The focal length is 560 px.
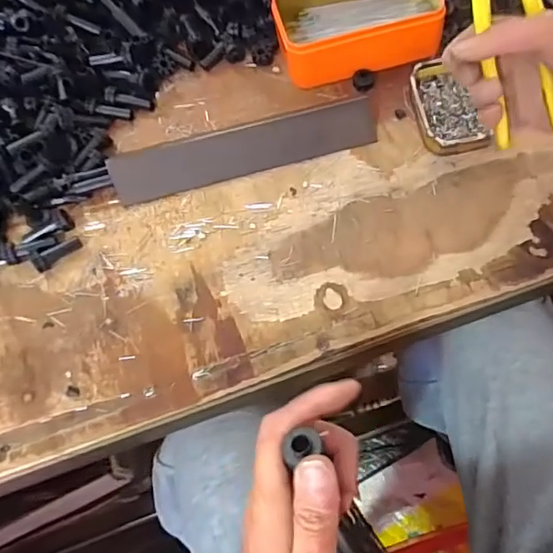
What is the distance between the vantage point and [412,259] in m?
0.426

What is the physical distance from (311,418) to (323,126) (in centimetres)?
28.6

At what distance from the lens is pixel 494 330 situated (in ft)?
1.445

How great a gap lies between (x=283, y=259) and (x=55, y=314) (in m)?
0.177

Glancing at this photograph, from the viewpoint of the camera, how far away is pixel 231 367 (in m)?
0.417

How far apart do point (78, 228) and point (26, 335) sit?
0.092 meters

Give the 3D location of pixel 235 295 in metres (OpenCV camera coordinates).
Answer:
(-0.027, 0.014, 0.440)

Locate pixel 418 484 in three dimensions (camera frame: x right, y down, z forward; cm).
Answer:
(27.1, 38.7, 100.5)

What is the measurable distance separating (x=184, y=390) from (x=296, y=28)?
1.108ft

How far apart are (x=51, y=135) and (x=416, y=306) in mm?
332

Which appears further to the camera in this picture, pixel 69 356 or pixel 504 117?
pixel 69 356

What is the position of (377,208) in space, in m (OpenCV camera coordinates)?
(0.086, -0.056, 0.449)

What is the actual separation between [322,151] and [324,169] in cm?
2.6

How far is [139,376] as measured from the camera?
1.401 ft

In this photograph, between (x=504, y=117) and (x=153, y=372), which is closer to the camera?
(x=504, y=117)

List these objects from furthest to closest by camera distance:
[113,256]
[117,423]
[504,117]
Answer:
[113,256], [117,423], [504,117]

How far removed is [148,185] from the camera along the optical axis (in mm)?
486

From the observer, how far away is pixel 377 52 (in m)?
0.487

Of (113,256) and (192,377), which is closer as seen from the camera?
(192,377)

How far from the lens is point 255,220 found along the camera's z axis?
460 mm

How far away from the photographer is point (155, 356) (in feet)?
1.413

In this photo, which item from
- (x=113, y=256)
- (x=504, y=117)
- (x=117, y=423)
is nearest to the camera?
(x=504, y=117)

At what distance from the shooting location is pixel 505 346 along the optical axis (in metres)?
0.437
